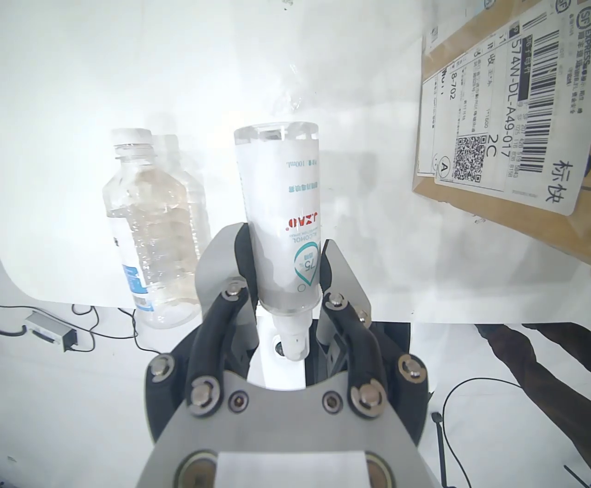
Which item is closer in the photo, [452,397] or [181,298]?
[181,298]

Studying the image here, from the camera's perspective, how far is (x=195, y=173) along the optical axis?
219 mm

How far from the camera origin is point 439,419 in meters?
1.246

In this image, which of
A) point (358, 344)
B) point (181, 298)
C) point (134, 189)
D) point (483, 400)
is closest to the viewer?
point (358, 344)

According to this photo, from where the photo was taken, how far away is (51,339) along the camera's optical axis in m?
1.077

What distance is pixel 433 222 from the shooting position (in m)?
0.221

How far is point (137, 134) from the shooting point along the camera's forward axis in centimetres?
16.7

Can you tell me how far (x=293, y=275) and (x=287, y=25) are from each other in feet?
0.653

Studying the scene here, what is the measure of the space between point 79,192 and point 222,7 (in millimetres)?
233

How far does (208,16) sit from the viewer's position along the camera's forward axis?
0.168 metres

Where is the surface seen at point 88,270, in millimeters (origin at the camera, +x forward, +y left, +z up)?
(270, 255, -31)

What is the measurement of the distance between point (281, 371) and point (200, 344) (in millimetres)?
694

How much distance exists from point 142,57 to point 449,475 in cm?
256.4

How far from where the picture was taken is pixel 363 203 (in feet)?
0.719

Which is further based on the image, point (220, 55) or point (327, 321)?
point (220, 55)

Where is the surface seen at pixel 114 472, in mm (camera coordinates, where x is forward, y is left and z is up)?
(1603, 1431, -1870)

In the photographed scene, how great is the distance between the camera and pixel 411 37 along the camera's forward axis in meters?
0.164

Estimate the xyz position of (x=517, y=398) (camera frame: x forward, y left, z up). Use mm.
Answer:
(1197, -1413, -933)

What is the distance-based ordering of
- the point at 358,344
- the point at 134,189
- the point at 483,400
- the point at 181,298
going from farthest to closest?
1. the point at 483,400
2. the point at 181,298
3. the point at 134,189
4. the point at 358,344

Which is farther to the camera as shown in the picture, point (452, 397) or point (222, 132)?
point (452, 397)

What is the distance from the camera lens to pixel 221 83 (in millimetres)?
185

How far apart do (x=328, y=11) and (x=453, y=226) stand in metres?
0.224

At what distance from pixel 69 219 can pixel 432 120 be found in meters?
0.381
